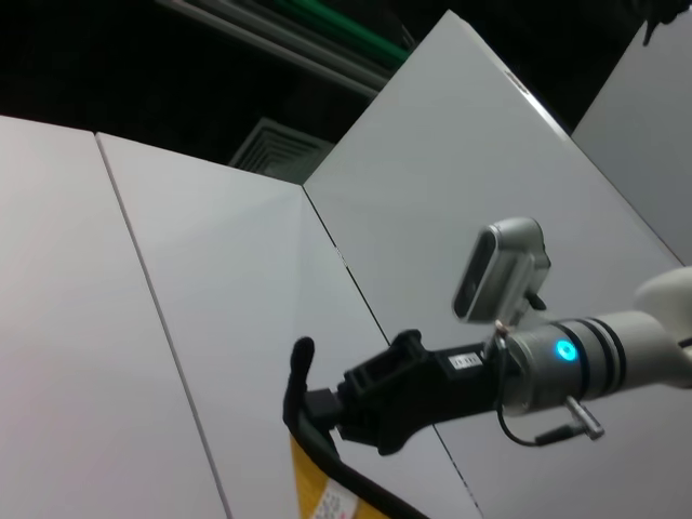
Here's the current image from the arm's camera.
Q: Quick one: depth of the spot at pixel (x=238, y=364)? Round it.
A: About 77 centimeters.
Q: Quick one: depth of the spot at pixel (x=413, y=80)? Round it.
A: About 104 centimeters.
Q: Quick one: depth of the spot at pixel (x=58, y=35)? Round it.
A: About 221 centimeters.
